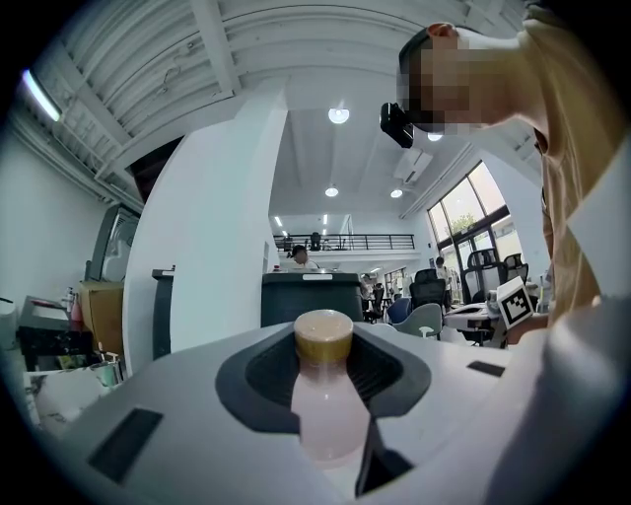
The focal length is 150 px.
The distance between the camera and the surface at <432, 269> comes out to 1.6 m.
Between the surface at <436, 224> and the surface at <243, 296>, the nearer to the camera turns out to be the surface at <243, 296>.
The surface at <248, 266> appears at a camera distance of 0.5 m.
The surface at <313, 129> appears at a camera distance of 3.5 m.
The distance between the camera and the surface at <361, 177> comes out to 5.0 m.
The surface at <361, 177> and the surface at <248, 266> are 5.6 m apart.
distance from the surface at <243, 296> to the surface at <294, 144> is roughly 4.9 m
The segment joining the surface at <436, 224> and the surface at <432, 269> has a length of 5.0 m.
